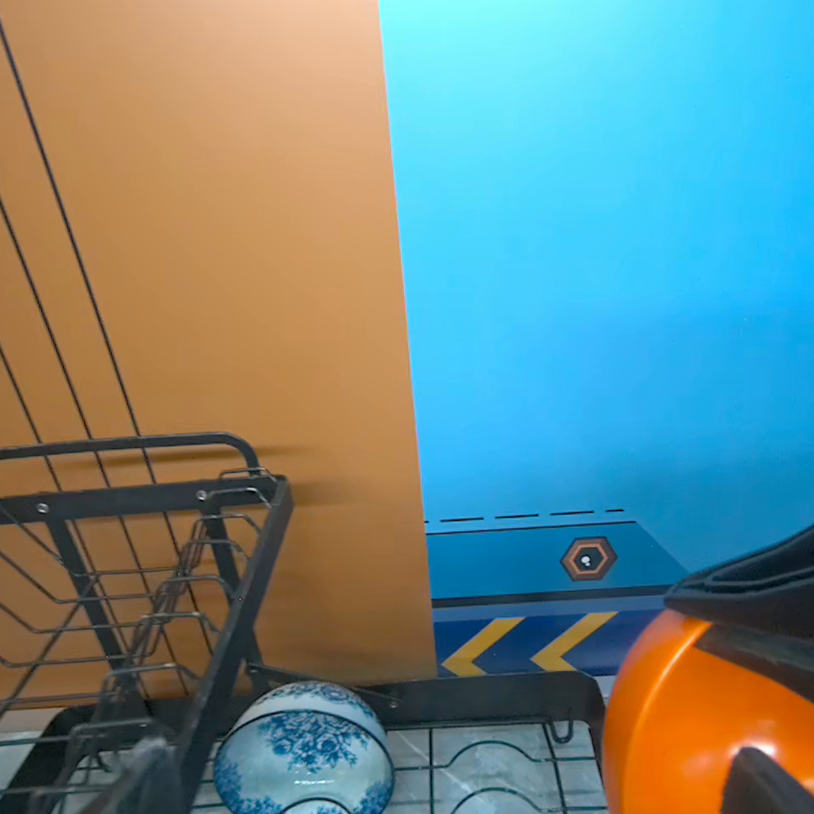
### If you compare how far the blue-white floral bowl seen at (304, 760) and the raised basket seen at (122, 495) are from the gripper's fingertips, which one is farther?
the blue-white floral bowl

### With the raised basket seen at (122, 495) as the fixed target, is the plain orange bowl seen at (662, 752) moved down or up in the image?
up

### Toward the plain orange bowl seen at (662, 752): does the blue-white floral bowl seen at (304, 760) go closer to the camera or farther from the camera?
closer

